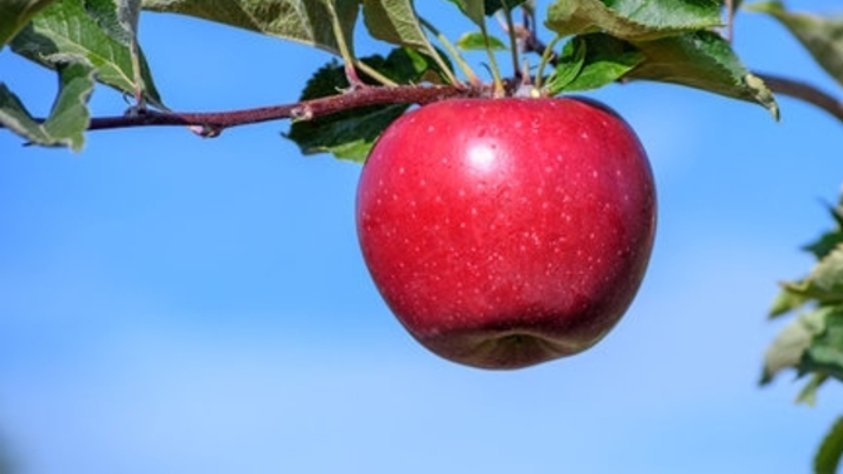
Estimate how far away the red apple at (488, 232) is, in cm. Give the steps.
Edge pixels: (357, 232), (656, 232)
Real span ≈ 7.6 cm
Apparent span = 656 - 357 = 299 px
Focal length ≈ 4070 px
Depth = focal length * real span / apparent span = 4070 * 7.6 / 299 = 103.5 cm
